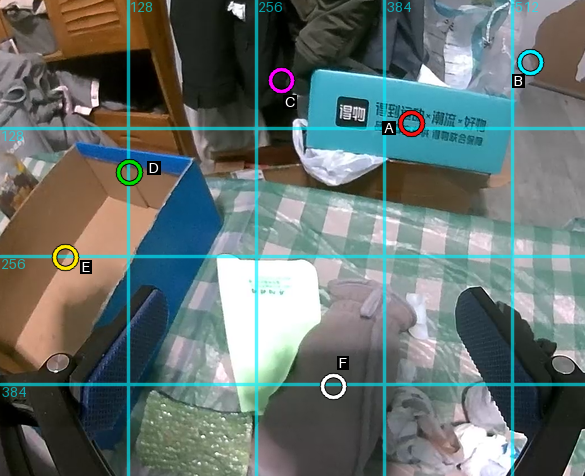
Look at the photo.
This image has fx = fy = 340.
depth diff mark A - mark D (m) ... 0.10
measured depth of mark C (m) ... 0.61
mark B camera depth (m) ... 0.48
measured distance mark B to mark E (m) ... 0.87
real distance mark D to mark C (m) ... 0.35
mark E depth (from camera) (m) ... 0.43
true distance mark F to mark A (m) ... 0.42
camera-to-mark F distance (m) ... 0.28
